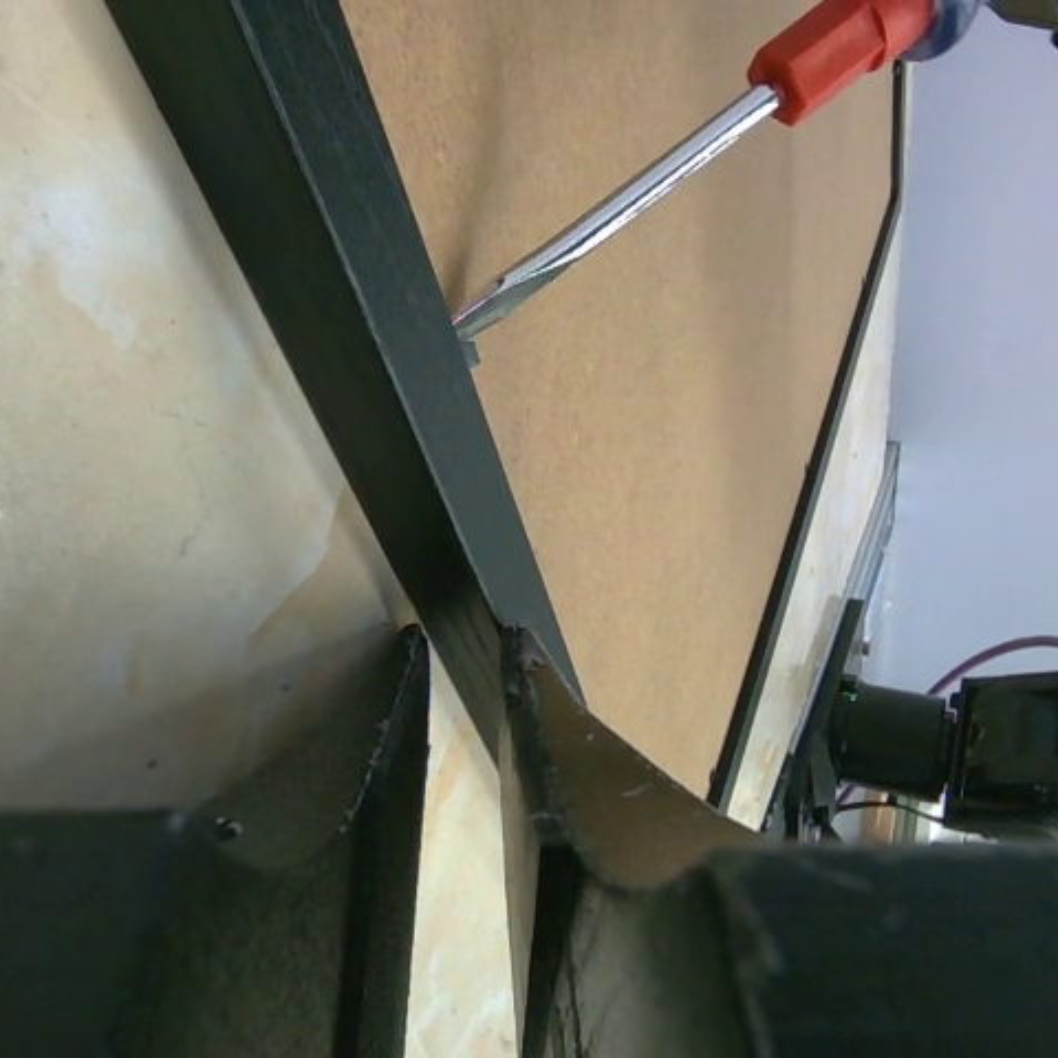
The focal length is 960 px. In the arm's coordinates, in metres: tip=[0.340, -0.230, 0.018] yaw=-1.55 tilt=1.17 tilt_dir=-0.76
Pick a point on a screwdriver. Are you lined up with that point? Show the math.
Screwdriver: pixel (823, 49)
Spot straight below the gripper: (452, 651)
Gap right in the picture ~ 0.022 m
Gap up in the picture ~ 0.088 m
Picture right, in the arm's axes = (cos(yaw), sin(yaw)) = (cos(-1.55), sin(-1.55)) = (0.021, -1.000)
Picture up, in the arm's axes = (-sin(yaw), cos(yaw)) = (1.000, 0.021)
Move = gap right * picture right + gap up * picture up = 0.022 * (0.021, -1.000) + 0.088 * (1.000, 0.021) = (0.088, -0.020) m
Target = tip + move = (0.340, -0.230) + (0.088, -0.020) = (0.428, -0.250) m
Distance to move = sqrt(0.088**2 + (-0.020)**2) = 0.090 m
Lined up (within 0.02 m)? 0.090 >= 0.02, so no
